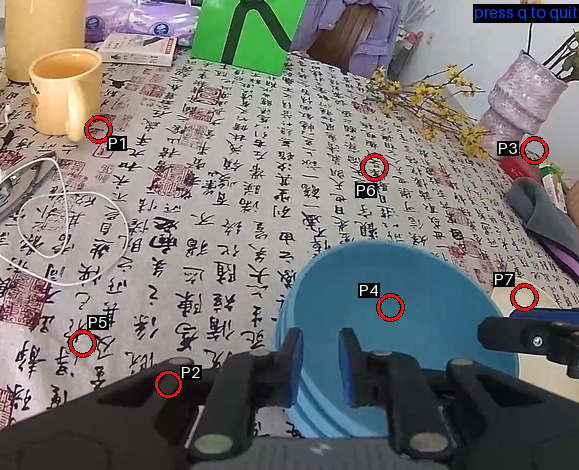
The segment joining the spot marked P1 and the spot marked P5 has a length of 27.1 centimeters.
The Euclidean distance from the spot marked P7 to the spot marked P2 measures 42.5 centimeters.
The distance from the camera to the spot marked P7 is 37.0 centimeters.
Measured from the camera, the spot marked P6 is 50.1 centimeters away.
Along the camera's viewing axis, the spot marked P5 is 23.2 centimeters out.
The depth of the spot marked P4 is 24.2 centimeters.
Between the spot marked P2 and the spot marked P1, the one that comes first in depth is the spot marked P2.
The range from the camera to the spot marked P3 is 95.4 centimeters.
